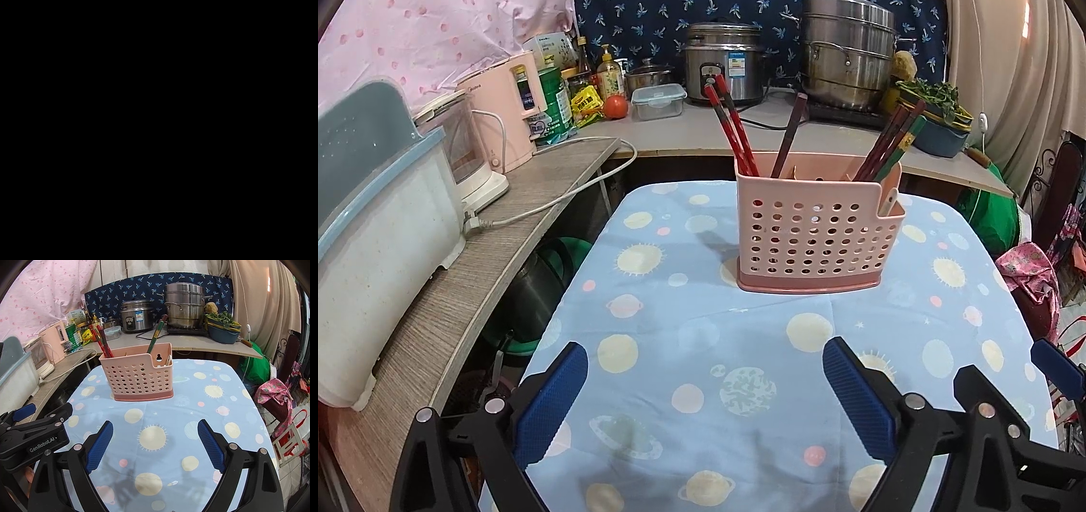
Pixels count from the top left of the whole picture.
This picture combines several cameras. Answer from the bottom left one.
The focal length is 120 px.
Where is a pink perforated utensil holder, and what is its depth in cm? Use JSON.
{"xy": [139, 380], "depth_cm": 30.6}
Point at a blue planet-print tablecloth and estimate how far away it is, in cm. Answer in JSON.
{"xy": [193, 400], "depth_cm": 33.2}
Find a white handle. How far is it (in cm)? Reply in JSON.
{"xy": [168, 360], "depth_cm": 31.3}
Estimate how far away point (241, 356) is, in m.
0.694
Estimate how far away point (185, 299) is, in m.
0.547
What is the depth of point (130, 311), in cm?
69.4
